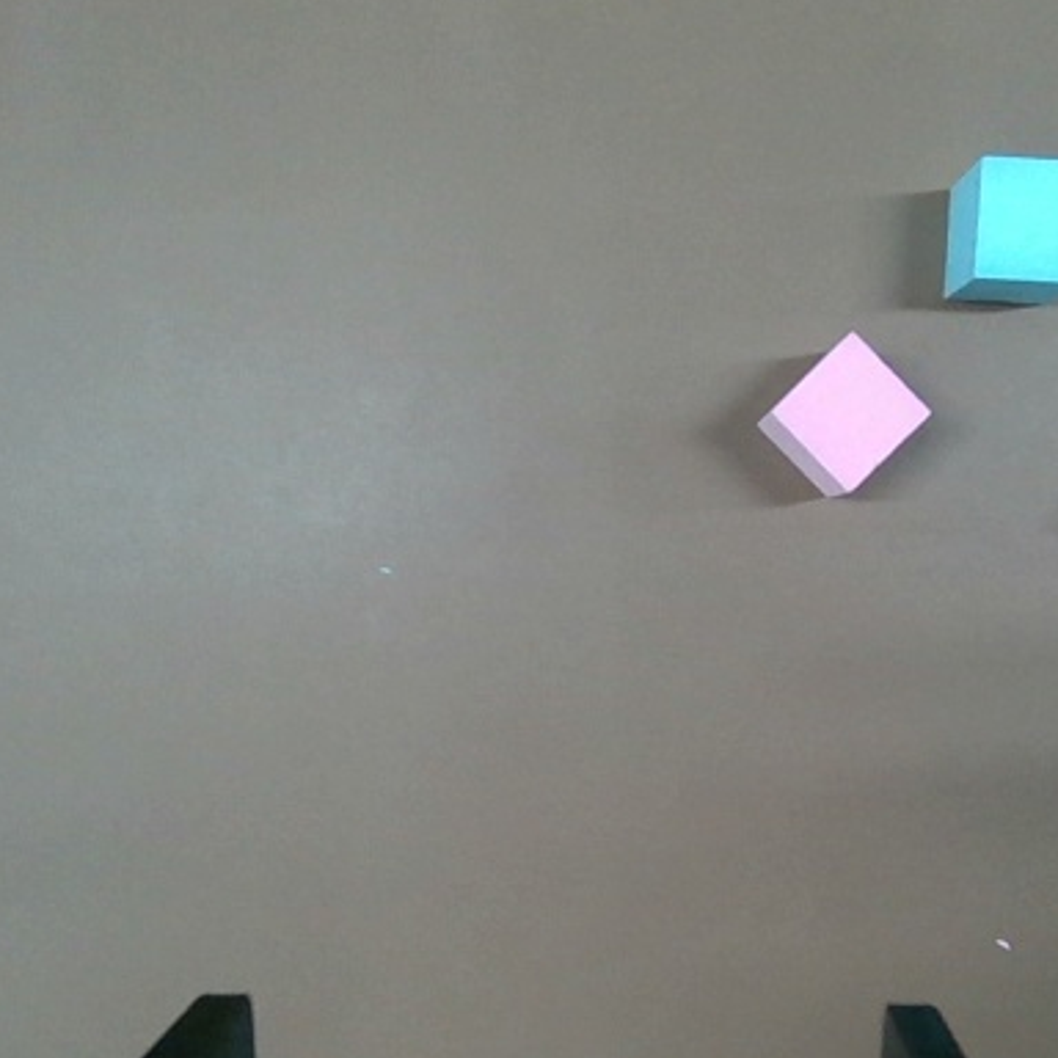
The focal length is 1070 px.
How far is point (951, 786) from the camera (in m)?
0.644
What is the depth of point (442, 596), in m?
0.631
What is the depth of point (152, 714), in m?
0.640
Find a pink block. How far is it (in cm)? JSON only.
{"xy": [844, 417], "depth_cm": 55.4}
